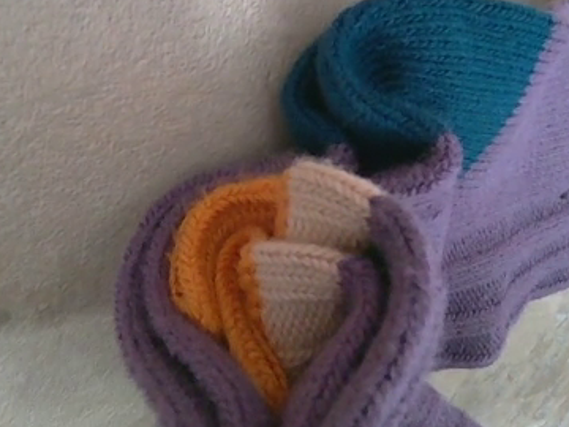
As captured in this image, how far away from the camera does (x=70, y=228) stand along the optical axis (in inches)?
3.55

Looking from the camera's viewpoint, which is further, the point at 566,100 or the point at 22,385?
the point at 566,100

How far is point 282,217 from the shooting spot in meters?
0.08

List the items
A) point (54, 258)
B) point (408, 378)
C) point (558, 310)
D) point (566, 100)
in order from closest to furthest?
1. point (408, 378)
2. point (54, 258)
3. point (566, 100)
4. point (558, 310)

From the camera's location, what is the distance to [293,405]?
71 millimetres

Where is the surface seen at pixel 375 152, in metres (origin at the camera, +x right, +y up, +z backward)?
(0.014, 0.009, -0.094)

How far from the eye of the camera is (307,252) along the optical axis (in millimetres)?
80

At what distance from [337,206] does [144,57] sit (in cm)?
3.3

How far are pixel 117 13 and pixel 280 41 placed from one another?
26mm

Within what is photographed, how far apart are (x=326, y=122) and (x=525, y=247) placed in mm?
67

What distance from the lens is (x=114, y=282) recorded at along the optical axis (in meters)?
0.10

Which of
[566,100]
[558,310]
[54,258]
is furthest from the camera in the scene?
[558,310]

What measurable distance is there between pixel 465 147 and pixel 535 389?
0.473 ft

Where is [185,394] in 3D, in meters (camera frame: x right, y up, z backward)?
(-0.012, -0.021, -0.074)

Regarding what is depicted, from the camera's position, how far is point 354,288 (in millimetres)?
77

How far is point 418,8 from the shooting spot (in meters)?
0.09

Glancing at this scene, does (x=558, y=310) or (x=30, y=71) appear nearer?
(x=30, y=71)

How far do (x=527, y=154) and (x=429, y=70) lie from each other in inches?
1.54

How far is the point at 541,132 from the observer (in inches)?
4.86

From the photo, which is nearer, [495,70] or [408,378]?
[408,378]

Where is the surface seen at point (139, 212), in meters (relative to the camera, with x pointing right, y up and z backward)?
(-0.023, 0.000, -0.095)

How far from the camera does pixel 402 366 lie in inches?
2.76
